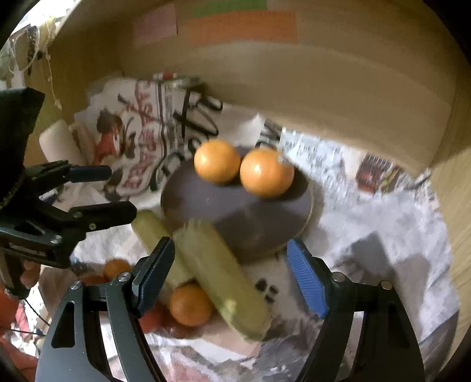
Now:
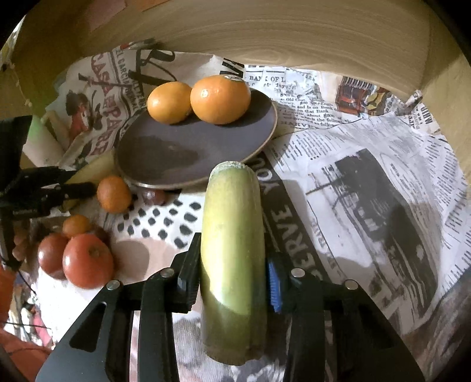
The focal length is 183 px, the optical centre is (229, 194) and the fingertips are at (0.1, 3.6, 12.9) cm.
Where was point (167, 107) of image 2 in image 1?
[215, 169]
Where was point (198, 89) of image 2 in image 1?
[251, 162]
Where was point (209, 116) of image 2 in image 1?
[258, 190]
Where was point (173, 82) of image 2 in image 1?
[218, 137]
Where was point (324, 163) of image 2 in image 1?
[343, 244]
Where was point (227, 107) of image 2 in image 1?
[275, 187]
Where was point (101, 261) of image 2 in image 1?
[157, 314]
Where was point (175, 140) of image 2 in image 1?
[220, 204]
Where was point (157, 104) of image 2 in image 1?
[206, 162]
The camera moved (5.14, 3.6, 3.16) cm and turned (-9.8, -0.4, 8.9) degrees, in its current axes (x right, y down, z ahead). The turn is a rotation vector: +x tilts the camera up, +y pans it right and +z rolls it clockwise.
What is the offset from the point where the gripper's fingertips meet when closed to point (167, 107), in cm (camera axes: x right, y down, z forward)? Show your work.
Same point in image 1: (215, 169)
Lens distortion: too large to triangulate
Estimated depth: about 18.8 cm
Right of the camera: about -7.4 cm
Down from the camera: about -10.3 cm
Offset = (right, down, depth) - fingertips = (-7.4, -10.3, 18.8) - (0.1, 3.6, 12.9) = (-7.5, -13.9, 5.9) cm
Would the fingertips close on that exact spot? no
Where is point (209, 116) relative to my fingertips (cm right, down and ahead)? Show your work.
Same point in image 1: (258, 190)
Lens distortion: small
With the camera's turn undone = (258, 190) rotated by (9.8, 0.4, -8.9) degrees = (256, 154)
Shift in x = 256 - 209 = 47 px
Pixels from centre = 256 - 229 = 27 px
Depth = (focal length * move right - pixels from centre * move ahead) / shift = (183 * 5.14 - 27 * 3.16) / 47 = (940.62 - 85.32) / 47 = 855.3 / 47 = 18.2 cm
Right of the camera: about -2.2 cm
Down from the camera: about -8.4 cm
Offset = (right, down, depth) - fingertips = (-2.2, -8.4, 18.2) - (0.1, 3.6, 12.9) = (-2.3, -12.0, 5.3) cm
Would the fingertips close on that exact spot? no
